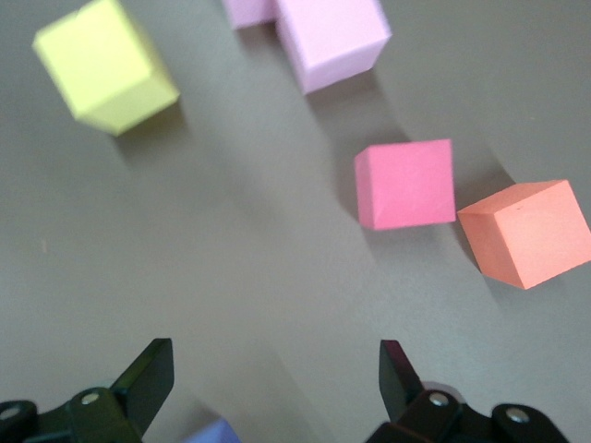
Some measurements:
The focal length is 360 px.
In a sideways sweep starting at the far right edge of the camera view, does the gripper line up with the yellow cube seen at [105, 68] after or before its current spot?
After
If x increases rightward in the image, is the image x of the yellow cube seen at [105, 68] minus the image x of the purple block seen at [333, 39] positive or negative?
Negative
